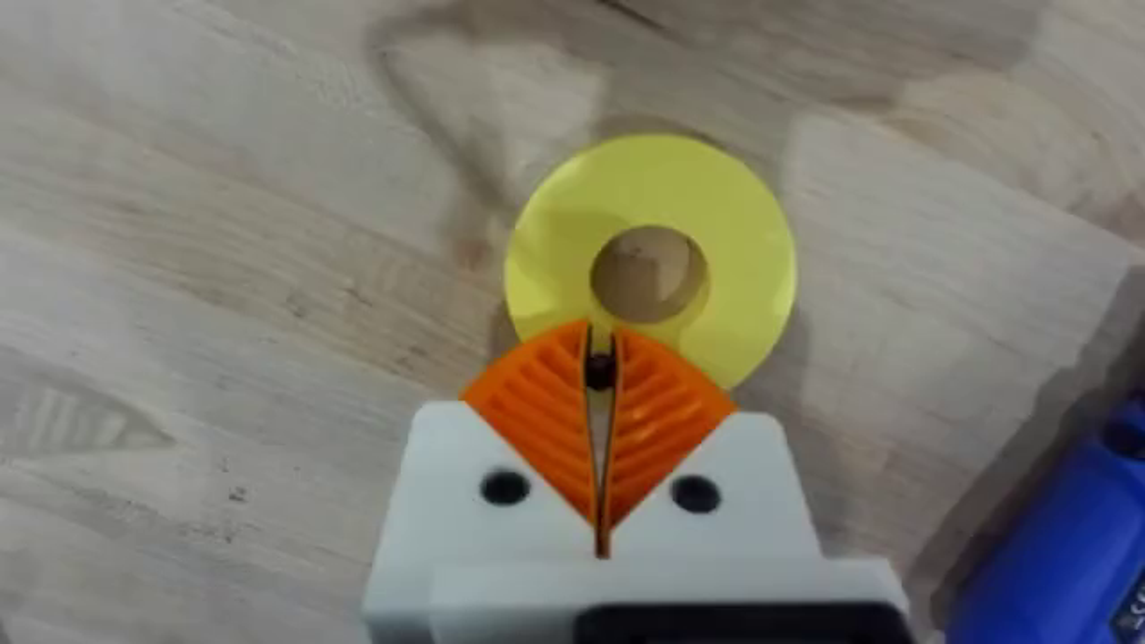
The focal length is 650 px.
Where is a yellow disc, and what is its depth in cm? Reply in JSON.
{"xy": [650, 179], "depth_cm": 19.2}
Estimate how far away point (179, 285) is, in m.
0.220
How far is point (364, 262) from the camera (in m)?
0.217
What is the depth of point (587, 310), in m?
0.205
